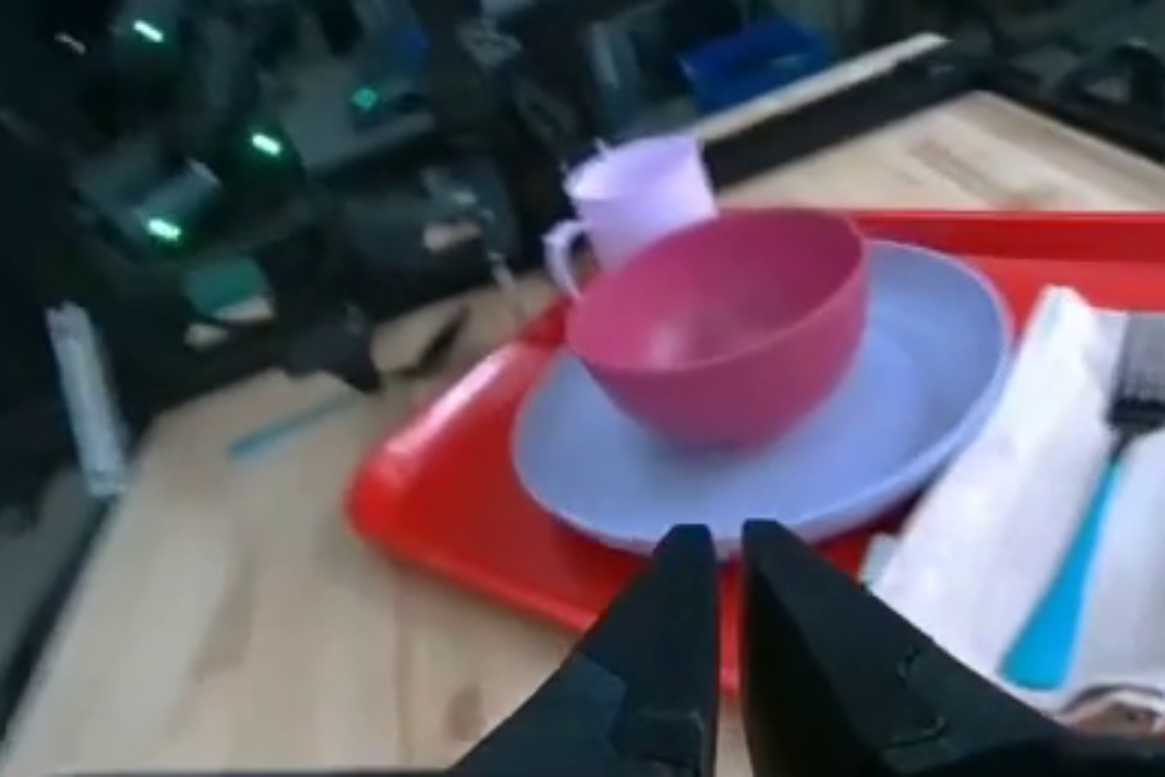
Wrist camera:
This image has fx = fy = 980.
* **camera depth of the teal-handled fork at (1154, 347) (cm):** 43
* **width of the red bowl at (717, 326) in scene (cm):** 14
